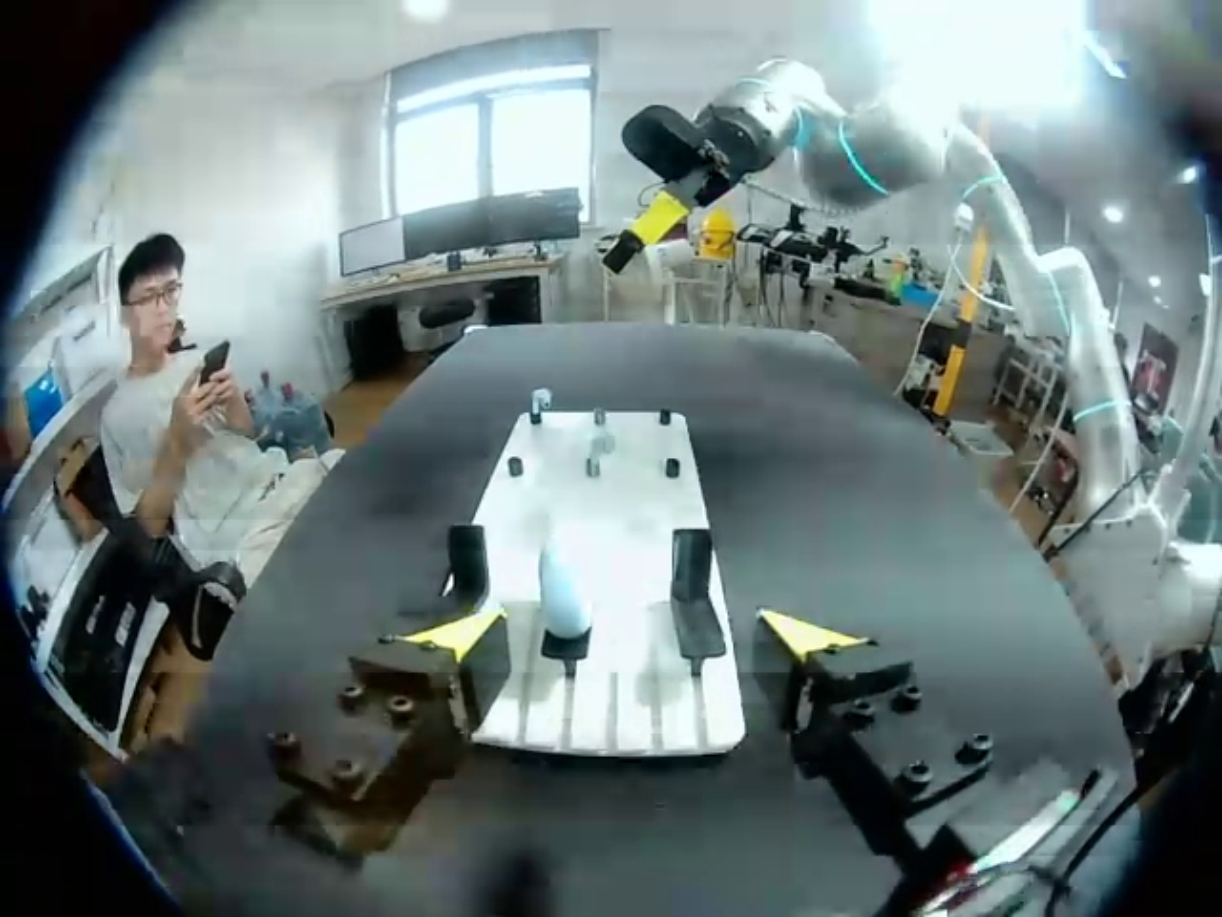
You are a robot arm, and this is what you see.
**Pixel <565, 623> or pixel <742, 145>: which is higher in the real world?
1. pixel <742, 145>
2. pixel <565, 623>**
1

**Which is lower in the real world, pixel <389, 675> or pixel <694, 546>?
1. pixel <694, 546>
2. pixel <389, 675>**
1

